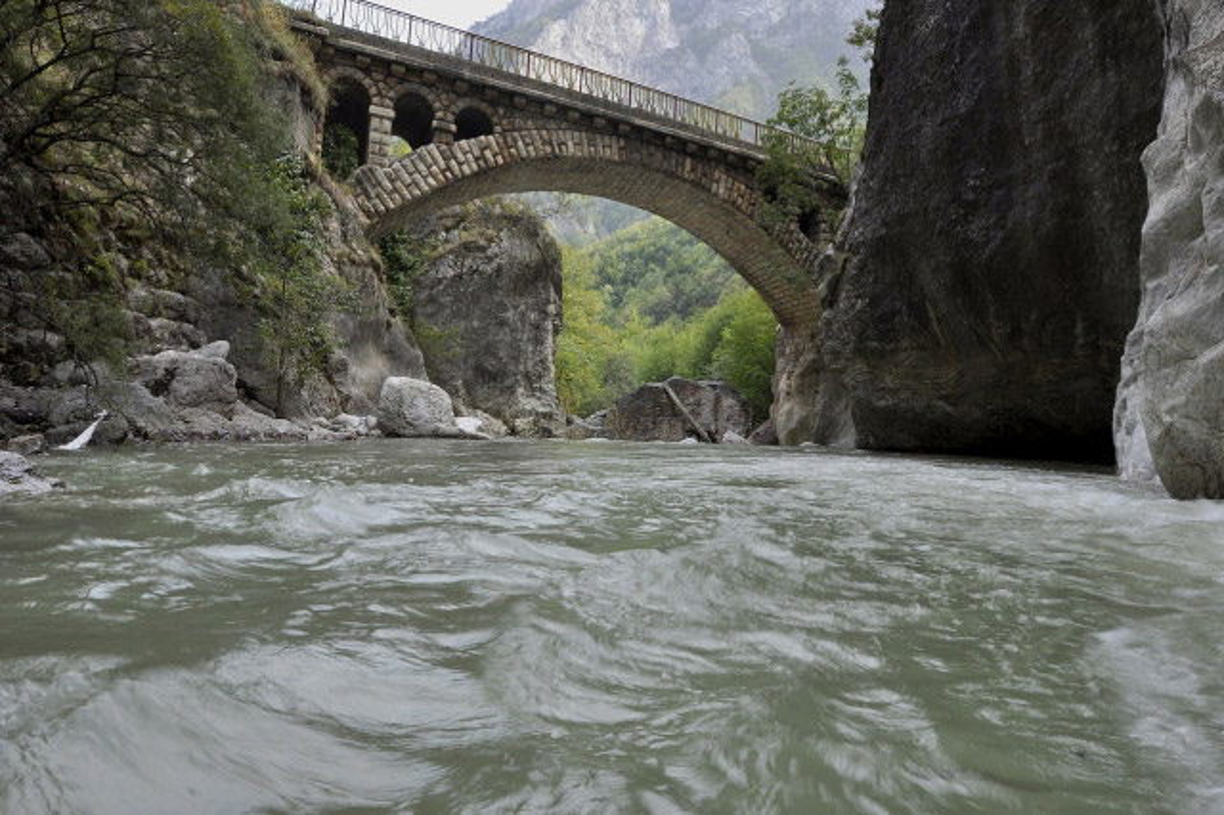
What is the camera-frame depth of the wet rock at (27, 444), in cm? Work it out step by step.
Edge pixels: (5, 450), (44, 439)
Physical span parallel to the image plane ≈ 27.2 cm
Span in pixels = √((44 - 5)² + (450 - 439)²) = 41 px
Focal length ≈ 710 px
Depth = focal length · physical span / span in pixels = 710 · 27.2 / 41 = 471.0 cm
